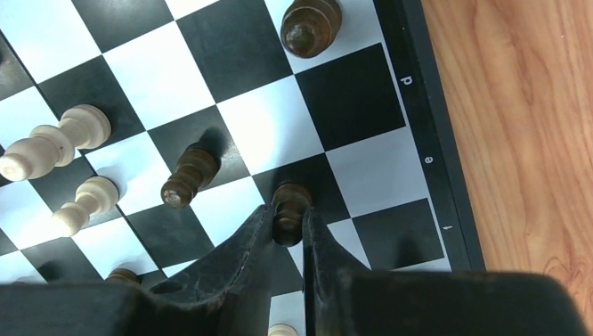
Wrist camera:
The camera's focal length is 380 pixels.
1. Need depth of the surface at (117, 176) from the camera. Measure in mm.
Approximately 162 millimeters.
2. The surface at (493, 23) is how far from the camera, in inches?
5.3 inches.
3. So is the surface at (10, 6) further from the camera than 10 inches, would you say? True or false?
False.
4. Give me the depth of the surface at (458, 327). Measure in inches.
Roughly 1.2 inches.
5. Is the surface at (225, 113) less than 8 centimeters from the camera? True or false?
False.
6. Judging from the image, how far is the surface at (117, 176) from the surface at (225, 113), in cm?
It's about 5.8 centimeters.
